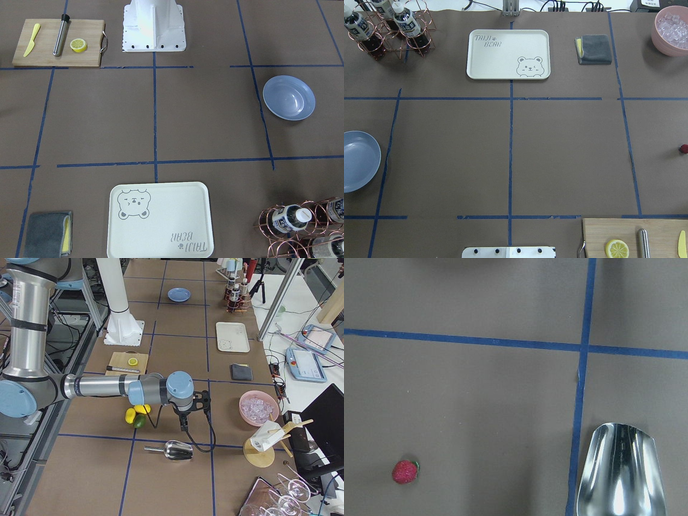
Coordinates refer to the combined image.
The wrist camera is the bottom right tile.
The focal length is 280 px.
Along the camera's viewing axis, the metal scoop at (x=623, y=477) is 34 cm out.
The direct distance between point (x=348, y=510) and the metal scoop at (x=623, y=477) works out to 38 cm.
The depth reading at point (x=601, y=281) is 37 cm.
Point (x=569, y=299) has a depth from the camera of 38 cm.
